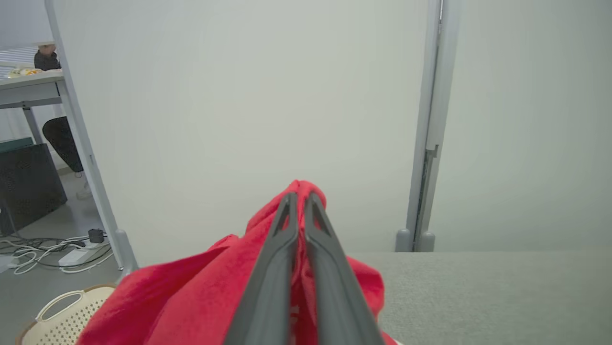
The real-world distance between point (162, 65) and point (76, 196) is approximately 185.0 centimetres.
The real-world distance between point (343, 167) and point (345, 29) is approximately 34.8 centimetres.
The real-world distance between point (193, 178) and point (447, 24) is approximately 78.5 centimetres.
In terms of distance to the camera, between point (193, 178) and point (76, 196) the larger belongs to point (76, 196).
